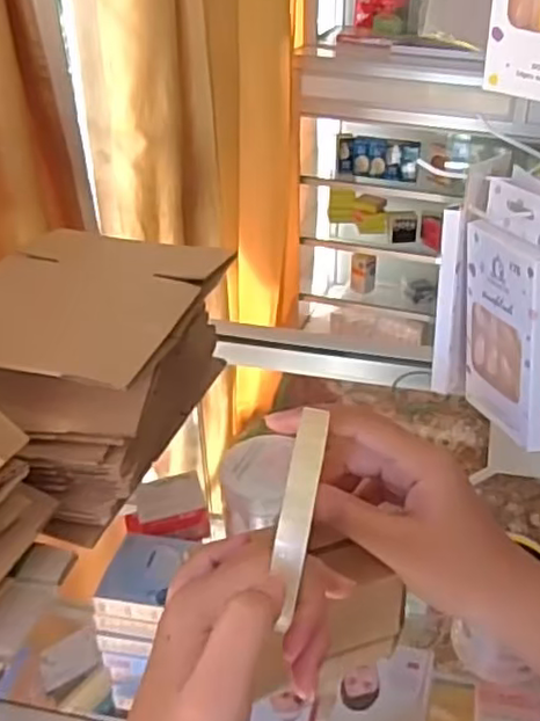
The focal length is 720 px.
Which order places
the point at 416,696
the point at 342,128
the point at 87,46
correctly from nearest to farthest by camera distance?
the point at 416,696 → the point at 87,46 → the point at 342,128

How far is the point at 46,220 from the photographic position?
977 mm

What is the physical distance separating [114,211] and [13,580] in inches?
36.97

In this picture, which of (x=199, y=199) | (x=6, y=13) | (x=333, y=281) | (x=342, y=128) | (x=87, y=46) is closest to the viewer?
(x=6, y=13)

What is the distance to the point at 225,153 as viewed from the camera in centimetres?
150.5

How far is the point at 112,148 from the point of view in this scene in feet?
4.031

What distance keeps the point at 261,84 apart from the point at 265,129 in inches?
4.09

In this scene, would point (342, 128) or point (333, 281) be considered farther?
point (333, 281)

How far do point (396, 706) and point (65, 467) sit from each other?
319 mm

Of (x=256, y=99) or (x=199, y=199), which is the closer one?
(x=199, y=199)

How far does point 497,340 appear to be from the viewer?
40.6 centimetres

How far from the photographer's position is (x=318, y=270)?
7.992ft

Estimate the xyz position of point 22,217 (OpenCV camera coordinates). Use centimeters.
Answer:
(-30.6, -18.3, 93.5)

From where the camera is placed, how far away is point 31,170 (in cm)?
91.8

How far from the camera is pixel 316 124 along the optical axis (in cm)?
209.5

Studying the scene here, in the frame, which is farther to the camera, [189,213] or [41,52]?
[189,213]

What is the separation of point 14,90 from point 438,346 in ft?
2.142

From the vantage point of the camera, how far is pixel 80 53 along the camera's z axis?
114.0 centimetres

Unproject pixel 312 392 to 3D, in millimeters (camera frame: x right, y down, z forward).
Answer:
(126, 86, 2087)

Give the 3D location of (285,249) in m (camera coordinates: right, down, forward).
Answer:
(0.044, -0.293, 1.874)

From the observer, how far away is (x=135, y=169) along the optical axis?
4.059 feet

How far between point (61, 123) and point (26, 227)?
138 millimetres

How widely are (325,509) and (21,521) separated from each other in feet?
0.618
